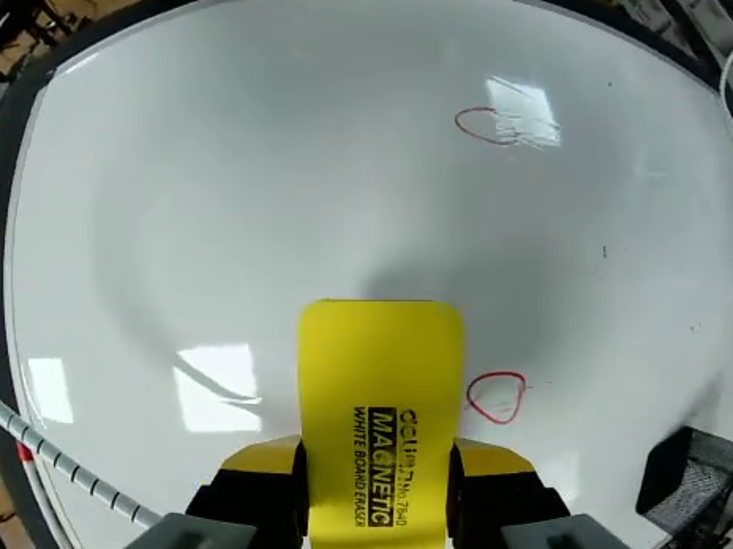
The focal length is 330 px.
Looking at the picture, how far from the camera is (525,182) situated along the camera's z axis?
17.8 cm

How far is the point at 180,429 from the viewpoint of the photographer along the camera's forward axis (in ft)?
0.500

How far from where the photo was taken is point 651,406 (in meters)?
0.173

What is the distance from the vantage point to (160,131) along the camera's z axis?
0.167 meters

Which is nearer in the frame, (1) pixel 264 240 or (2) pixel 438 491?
(2) pixel 438 491

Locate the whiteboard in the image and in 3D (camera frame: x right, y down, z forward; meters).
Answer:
[259, 194], at (-0.056, -0.043, 0.167)

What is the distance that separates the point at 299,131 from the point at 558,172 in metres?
0.160

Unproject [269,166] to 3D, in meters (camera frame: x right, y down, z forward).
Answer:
(-0.053, -0.059, 0.169)

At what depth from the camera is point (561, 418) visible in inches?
6.59

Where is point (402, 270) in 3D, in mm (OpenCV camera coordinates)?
(18, -2, 169)

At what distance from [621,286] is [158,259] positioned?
0.290 metres

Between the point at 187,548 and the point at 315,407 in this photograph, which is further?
the point at 315,407

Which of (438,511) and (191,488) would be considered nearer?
(438,511)

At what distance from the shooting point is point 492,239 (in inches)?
6.83

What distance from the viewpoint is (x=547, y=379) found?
0.554 feet

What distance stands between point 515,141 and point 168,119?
21.8 centimetres

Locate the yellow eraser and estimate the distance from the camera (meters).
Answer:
(379, 368), 0.087 meters

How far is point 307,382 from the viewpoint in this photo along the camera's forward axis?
8.6 centimetres

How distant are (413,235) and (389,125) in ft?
0.216
